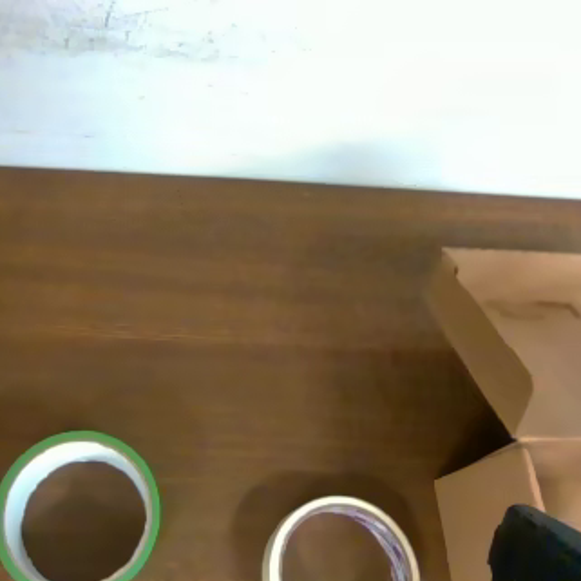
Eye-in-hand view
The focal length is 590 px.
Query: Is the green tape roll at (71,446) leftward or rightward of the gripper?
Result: Left
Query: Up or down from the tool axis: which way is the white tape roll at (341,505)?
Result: Down
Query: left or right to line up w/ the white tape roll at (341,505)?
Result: Right
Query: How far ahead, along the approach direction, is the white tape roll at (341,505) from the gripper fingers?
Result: 20.5 cm
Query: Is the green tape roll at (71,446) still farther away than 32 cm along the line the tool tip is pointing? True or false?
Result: False
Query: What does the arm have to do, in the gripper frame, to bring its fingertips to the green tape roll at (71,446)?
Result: Left by 7.9 cm, down by 13.5 cm, forward by 20.0 cm
